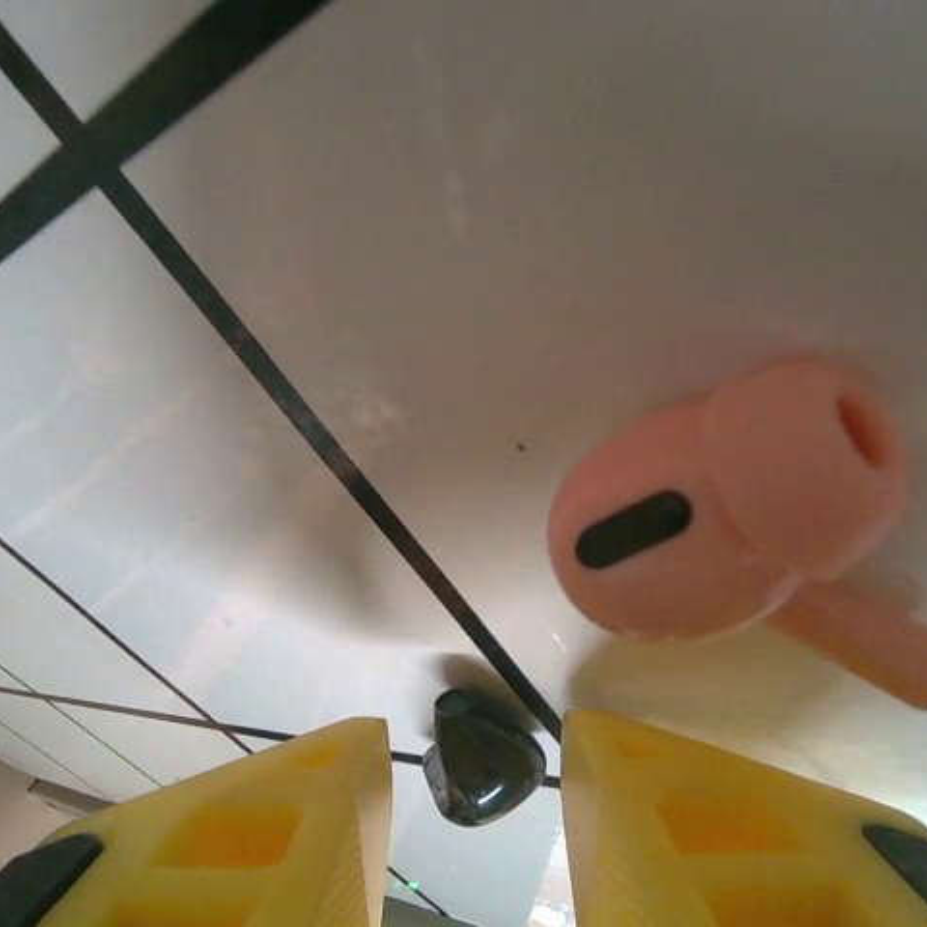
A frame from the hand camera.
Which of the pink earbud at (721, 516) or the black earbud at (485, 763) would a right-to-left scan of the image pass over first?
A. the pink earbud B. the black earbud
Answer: A. the pink earbud
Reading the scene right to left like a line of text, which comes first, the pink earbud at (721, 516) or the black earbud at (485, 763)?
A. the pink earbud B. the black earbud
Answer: A. the pink earbud
